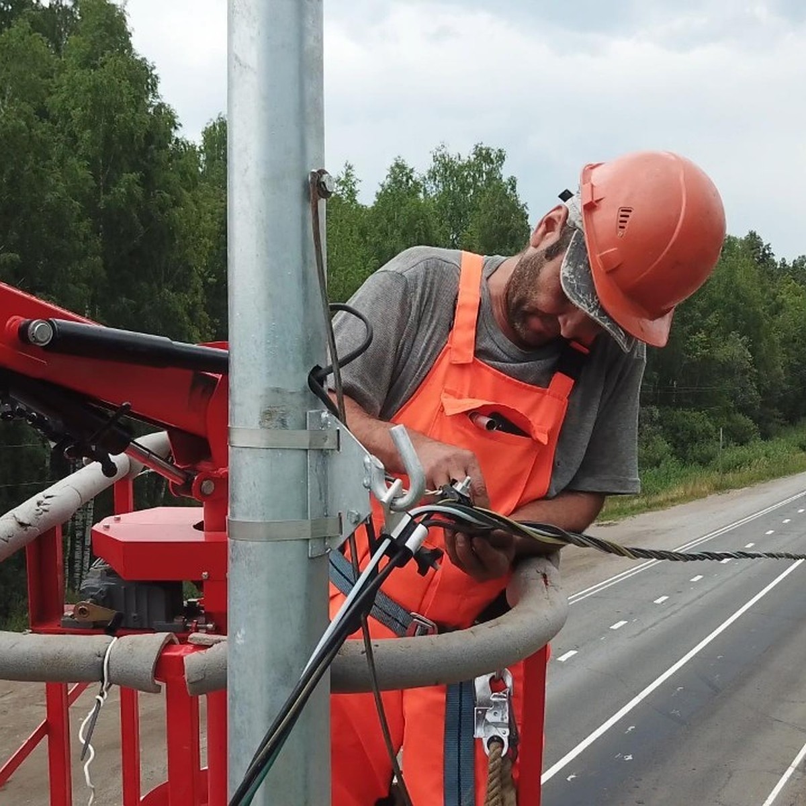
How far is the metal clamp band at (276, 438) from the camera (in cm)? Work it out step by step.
Endpoints: (228, 438), (338, 439)
Real size ≈ 13.8 cm
Size in pixels = √((338 − 228)² + (439 − 438)²) = 110 px
Focal length ≈ 930 px
Depth = focal length × real size / size in pixels = 930 × 13.8 / 110 = 116.7 cm
